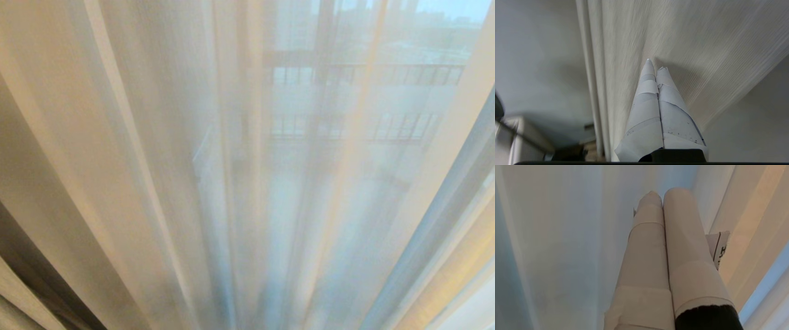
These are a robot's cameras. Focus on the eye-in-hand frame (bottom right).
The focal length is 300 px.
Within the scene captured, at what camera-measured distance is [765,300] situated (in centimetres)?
79.3

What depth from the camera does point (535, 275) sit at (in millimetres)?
731

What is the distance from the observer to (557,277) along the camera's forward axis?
0.765m

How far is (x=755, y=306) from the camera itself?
82.6 centimetres

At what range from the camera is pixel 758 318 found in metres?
0.848

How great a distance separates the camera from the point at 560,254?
0.707 meters

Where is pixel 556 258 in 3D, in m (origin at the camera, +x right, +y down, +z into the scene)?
(-0.204, 0.024, 0.714)

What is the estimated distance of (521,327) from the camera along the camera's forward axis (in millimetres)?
1056

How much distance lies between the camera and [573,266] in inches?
29.39

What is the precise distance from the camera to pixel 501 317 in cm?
98.1
